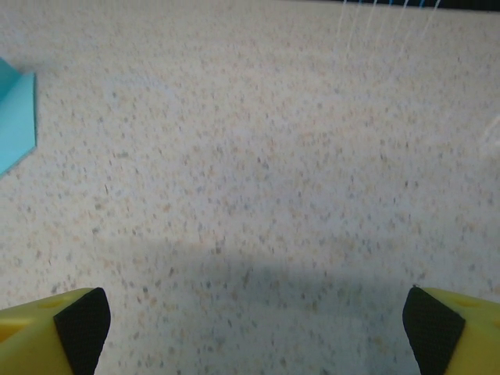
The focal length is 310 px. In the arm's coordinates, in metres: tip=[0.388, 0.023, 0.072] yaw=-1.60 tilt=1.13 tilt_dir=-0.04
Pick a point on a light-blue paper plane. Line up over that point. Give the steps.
Light-blue paper plane: pixel (18, 130)
Going straight down, the gripper lands at: (252, 349)
Error right in the image ~ -0.178 m
Error up in the image ~ 0.148 m
Image right, in the arm's axes = (cos(yaw), sin(yaw)) = (cos(-1.60), sin(-1.60)) = (-0.029, -1.000)
Image up, in the arm's axes = (-sin(yaw), cos(yaw)) = (1.000, -0.029)
Move = error right * image right + error up * image up = -0.178 * (-0.029, -1.000) + 0.148 * (1.000, -0.029) = (0.153, 0.174) m
Target = tip + move = (0.388, 0.023) + (0.153, 0.174) = (0.541, 0.197) m
Distance to move = sqrt(0.153**2 + 0.174**2) = 0.232 m
Lined up to begin with (within 0.02 m)? 0.232 >= 0.02, so no
